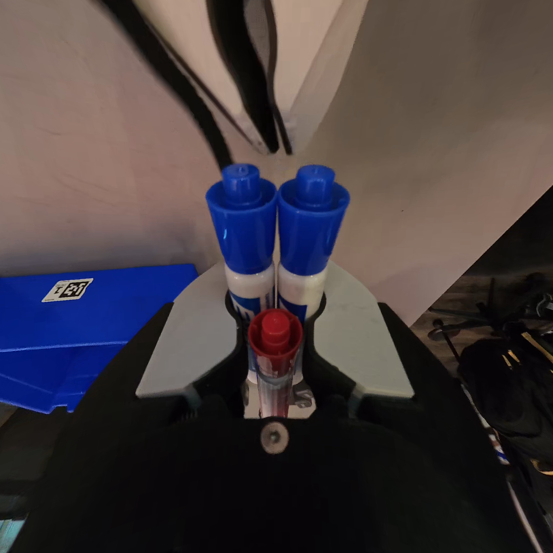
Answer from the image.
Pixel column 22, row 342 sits 19.9 centimeters from the camera.
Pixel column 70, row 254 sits 25.4 centimeters from the camera.
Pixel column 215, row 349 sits 7.3 centimeters from the camera.
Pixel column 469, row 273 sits 35.2 centimeters from the camera.
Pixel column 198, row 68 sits 6.0 centimeters from the camera.
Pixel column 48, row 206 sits 21.0 centimeters from the camera.
